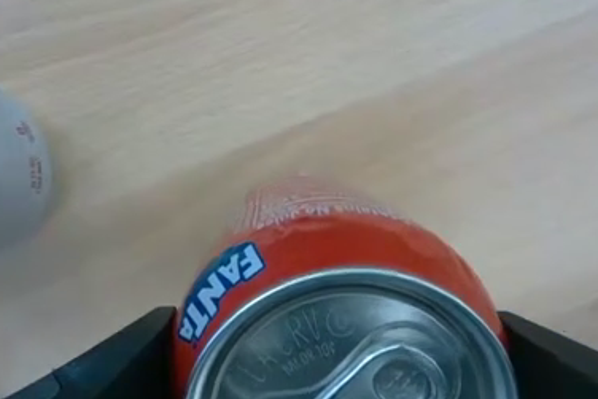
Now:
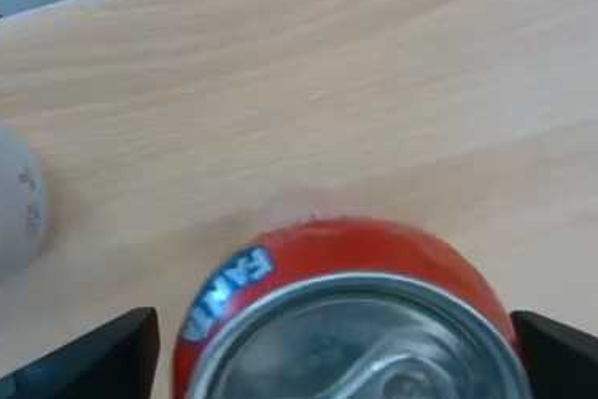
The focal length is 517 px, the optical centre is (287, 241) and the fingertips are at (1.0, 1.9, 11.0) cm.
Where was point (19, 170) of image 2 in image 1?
[17, 124]
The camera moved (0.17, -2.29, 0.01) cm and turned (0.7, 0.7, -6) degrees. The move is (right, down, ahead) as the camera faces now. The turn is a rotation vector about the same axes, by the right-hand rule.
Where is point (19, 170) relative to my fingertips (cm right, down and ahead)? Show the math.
Same point in image 1: (17, 124)
Lens distortion: small
With the camera's turn undone = (17, 124) rotated by (-0.7, -0.7, 6) degrees = (23, 102)
Shift in y = 102 − 170 = -68 px
Pixels from centre = 102 − 241 = -139 px
Depth = (focal length × move down − pixels from centre × move ahead) / shift = (517 × (-2.29) − (-139) × 0.01) / (-68) = (-1183.93 − (-1.39)) / (-68) = -1182.54 / (-68) = 17.4 cm
Right of the camera = (x − centre x) × depth / focal length = (19 − 287) × 17.4 / 517 = -9.0 cm
Down from the camera = (y − centre y) × depth / focal length = (170 − 241) × 17.4 / 517 = -2.4 cm
Offset = (right, down, depth) − fingertips = (-9.0, -2.4, 17.4) − (1.0, 1.9, 11.0) = (-10.0, -4.3, 6.4) cm
Would closing now pinch that exact spot? no
